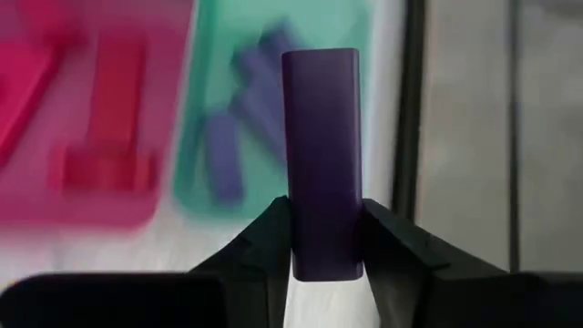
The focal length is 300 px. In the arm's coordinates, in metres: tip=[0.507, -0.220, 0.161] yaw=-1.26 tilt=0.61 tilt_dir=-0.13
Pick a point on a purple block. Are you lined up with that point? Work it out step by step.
Purple block: pixel (321, 164)
Where the gripper would land if lowered straight down: (318, 214)
Gap right in the image ≈ -0.007 m
Gap up in the image ≈ 0.015 m
Image right, in the arm's axes = (cos(yaw), sin(yaw)) = (cos(-1.26), sin(-1.26)) = (0.306, -0.952)
Image up, in the arm's axes = (-sin(yaw), cos(yaw)) = (0.952, 0.306)
Move = gap right × image right + gap up × image up = -0.007 × (0.306, -0.952) + 0.015 × (0.952, 0.306) = (0.012, 0.011) m
New position = tip + move = (0.507, -0.220) + (0.012, 0.011) = (0.519, -0.209) m
Length of the move = √(0.012² + 0.011²) = 0.016 m
Lined up (within 0.02 m)? 0.016 < 0.02, so yes
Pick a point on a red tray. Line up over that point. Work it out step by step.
Red tray: pixel (91, 108)
Where the gripper would land if lowered straight down: (318, 214)
Gap right in the image ≈ -0.128 m
Gap up in the image ≈ 0.082 m
Image right, in the arm's axes = (cos(yaw), sin(yaw)) = (cos(-1.26), sin(-1.26)) = (0.306, -0.952)
Image up, in the arm's axes = (-sin(yaw), cos(yaw)) = (0.952, 0.306)
Move = gap right × image right + gap up × image up = -0.128 × (0.306, -0.952) + 0.082 × (0.952, 0.306) = (0.039, 0.147) m
New position = tip + move = (0.507, -0.220) + (0.039, 0.147) = (0.546, -0.073) m
Length of the move = √(0.039² + 0.147²) = 0.152 m
Lined up before moving (within 0.02 m)? 0.152 ≥ 0.02, so no
